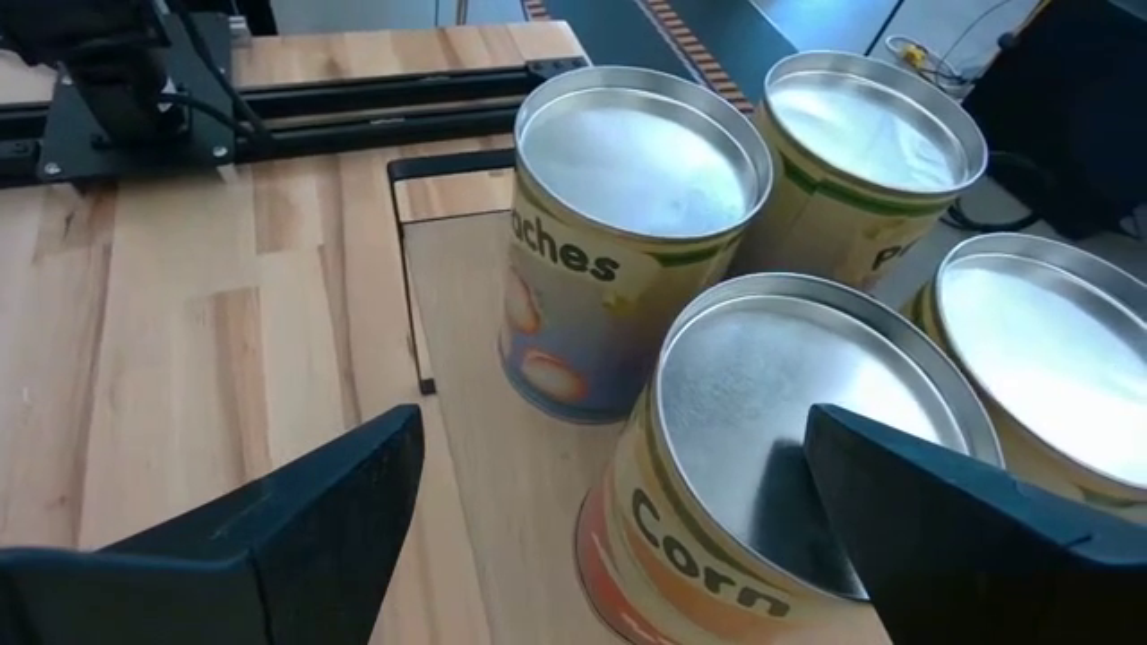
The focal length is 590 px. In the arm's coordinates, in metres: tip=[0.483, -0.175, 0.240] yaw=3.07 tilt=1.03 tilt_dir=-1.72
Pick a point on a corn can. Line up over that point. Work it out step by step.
Corn can: pixel (771, 468)
Going straight down, the gripper lands at: (620, 442)
Error right in the picture ≈ 0.024 m
Error up in the picture ≈ -0.010 m
Picture right, in the arm's axes = (cos(yaw), sin(yaw)) = (cos(3.07), sin(3.07)) = (-0.997, 0.072)
Picture up, in the arm's axes = (-sin(yaw), cos(yaw)) = (-0.072, -0.997)
Move = error right × picture right + error up × picture up = 0.024 × (-0.997, 0.072) + (-0.010) × (-0.072, -0.997) = (-0.023, 0.012) m
Target = tip + move = (0.483, -0.175) + (-0.023, 0.012) = (0.460, -0.163) m
Length of the move = √((-0.023)² + 0.012²) = 0.026 m
Lined up before the move (within 0.02 m)? 0.026 ≥ 0.02, so no
